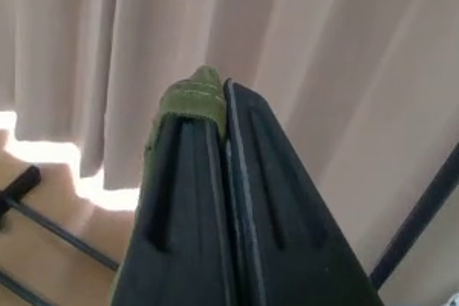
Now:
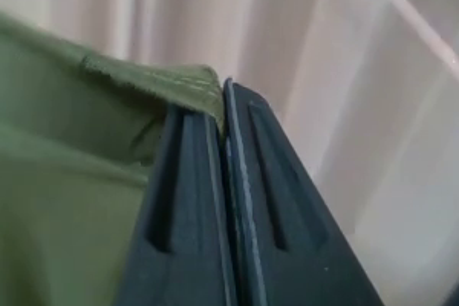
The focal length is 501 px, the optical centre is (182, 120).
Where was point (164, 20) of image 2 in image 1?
out of view
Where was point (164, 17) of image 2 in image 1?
out of view
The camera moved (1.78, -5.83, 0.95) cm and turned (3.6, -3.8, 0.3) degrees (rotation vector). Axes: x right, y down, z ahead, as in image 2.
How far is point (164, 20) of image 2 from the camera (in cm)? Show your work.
Match in image 1: out of view, so can't triangulate
Depth ≈ 83.1 cm
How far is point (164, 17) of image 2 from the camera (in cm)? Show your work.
Match in image 1: out of view, so can't triangulate
Depth ≈ 82.7 cm
